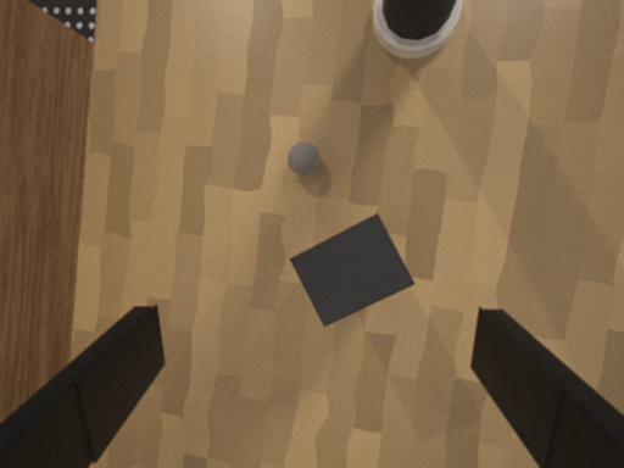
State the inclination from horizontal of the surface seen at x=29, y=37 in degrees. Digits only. 90
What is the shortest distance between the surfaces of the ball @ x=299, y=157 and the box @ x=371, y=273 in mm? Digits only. 76
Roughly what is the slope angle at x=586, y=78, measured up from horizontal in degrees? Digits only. 0
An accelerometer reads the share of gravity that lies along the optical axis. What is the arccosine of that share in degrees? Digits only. 10
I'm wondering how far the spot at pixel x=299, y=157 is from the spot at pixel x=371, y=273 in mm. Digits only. 182
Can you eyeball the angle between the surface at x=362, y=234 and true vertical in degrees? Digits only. 90
